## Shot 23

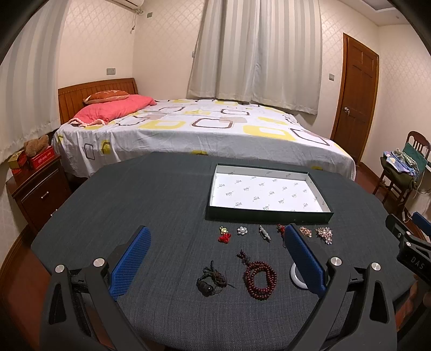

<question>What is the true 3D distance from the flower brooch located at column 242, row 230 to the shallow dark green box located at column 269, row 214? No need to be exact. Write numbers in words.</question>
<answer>Three inches</answer>
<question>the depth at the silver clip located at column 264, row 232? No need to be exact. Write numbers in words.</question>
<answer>Thirteen inches</answer>
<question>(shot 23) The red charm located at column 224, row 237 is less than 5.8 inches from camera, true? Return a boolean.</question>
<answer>False</answer>
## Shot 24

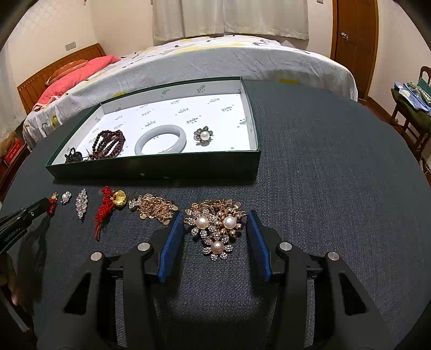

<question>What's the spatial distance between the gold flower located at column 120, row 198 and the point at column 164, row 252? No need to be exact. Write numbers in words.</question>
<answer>Four inches</answer>
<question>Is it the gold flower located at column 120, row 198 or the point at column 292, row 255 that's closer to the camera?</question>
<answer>The point at column 292, row 255</answer>
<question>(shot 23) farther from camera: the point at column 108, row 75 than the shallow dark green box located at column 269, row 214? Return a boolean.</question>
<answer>True</answer>
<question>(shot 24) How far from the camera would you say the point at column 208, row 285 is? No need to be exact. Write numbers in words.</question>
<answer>Four inches</answer>
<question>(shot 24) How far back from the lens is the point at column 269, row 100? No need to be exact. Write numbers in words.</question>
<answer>Eleven inches</answer>
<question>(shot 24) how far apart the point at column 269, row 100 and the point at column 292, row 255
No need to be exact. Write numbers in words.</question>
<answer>Eleven inches</answer>
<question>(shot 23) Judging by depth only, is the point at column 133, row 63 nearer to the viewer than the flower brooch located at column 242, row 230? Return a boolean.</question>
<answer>False</answer>
